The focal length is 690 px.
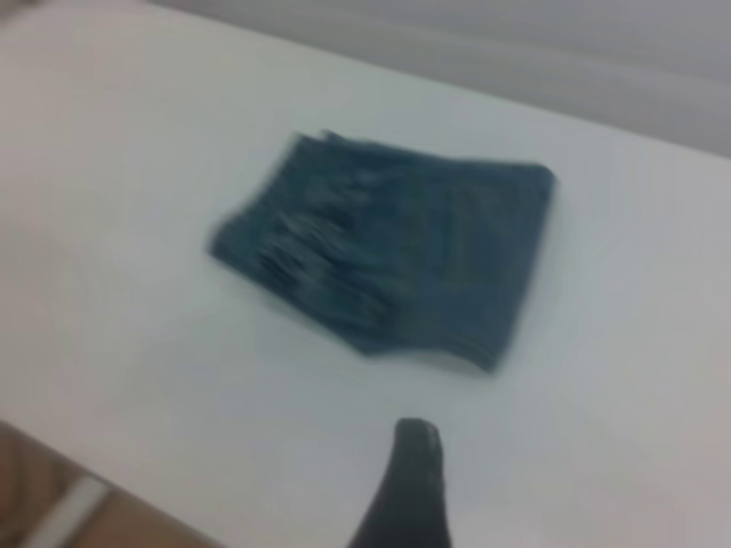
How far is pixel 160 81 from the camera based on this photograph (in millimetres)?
846

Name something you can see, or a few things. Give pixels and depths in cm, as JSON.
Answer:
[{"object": "pants", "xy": [390, 267], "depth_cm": 61.8}]

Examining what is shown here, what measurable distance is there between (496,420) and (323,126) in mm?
402

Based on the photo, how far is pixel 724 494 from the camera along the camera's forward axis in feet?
1.587

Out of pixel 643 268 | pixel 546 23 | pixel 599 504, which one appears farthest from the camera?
pixel 546 23

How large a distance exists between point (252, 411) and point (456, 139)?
0.384m

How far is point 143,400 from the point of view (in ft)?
1.818

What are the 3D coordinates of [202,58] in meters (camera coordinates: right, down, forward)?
(-0.197, -0.279, 0.879)

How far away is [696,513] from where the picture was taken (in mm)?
476

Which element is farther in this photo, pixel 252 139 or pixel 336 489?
pixel 252 139

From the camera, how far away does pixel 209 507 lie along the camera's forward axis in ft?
1.624

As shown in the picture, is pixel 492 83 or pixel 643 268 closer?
pixel 643 268

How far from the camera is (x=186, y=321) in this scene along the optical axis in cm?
60.2

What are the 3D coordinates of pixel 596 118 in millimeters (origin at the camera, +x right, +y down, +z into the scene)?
(288, -197, 850)

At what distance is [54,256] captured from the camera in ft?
2.168

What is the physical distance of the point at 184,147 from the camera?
0.758 metres

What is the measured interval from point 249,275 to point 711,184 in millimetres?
458

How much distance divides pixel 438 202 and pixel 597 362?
203mm
